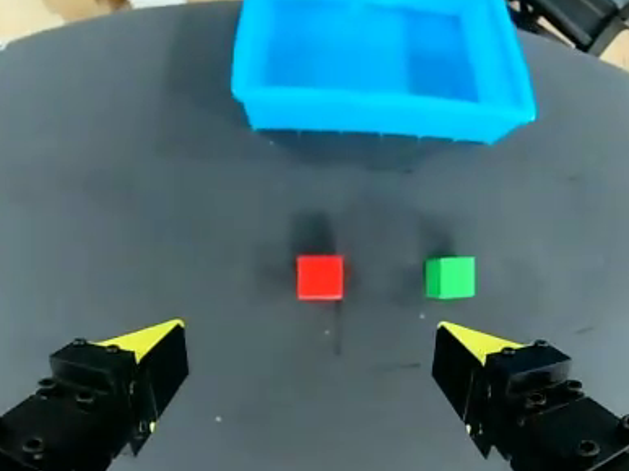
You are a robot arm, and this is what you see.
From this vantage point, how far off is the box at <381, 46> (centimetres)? The depth is 30.1 centimetres.
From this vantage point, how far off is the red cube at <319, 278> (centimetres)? The depth is 23.1 centimetres.
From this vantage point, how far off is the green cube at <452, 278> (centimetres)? The depth is 23.4 centimetres.
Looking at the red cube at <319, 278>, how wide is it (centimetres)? That'd be about 3.2 centimetres.
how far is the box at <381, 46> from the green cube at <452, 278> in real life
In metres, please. It's about 0.219 metres.
